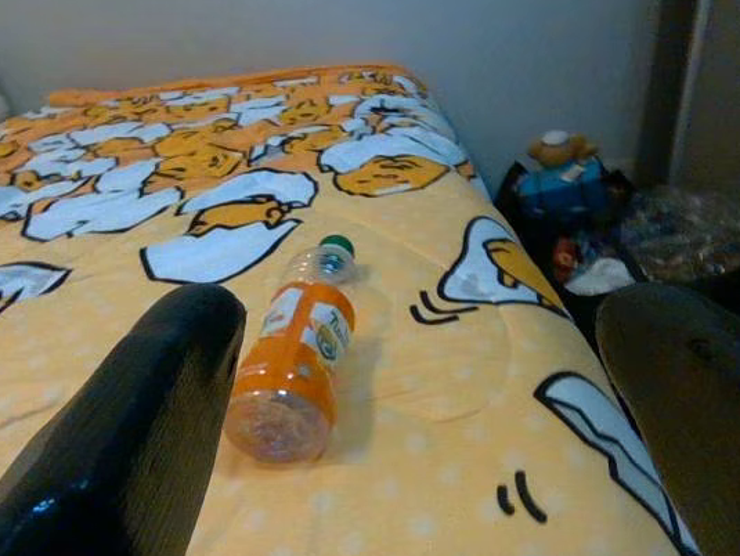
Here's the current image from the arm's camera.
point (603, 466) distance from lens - 0.27 metres
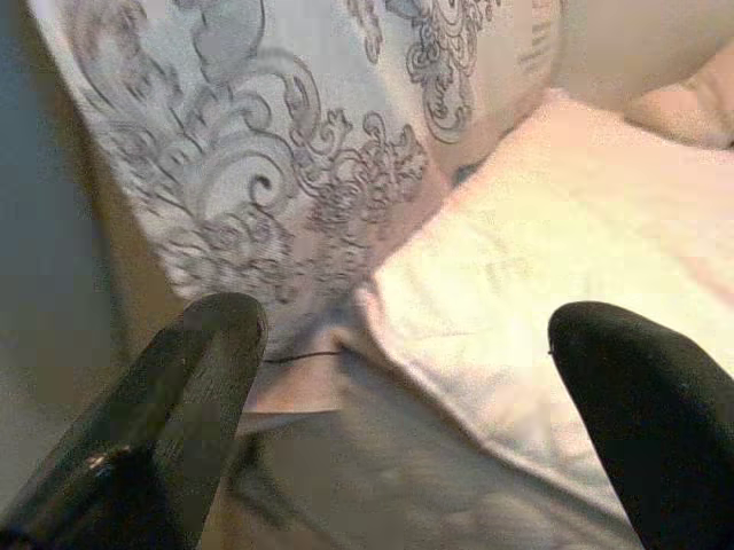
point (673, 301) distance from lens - 0.47 metres
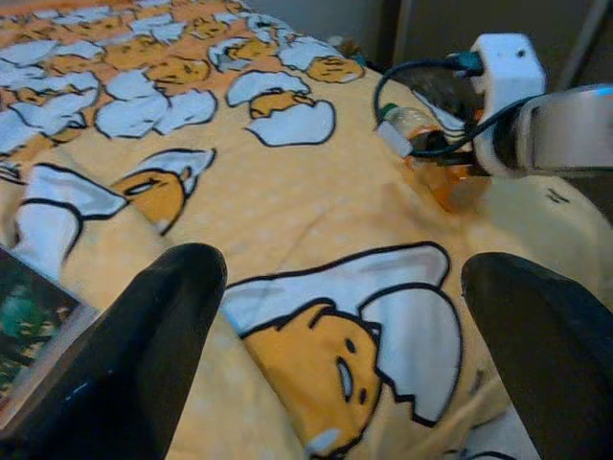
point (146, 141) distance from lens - 0.52 metres
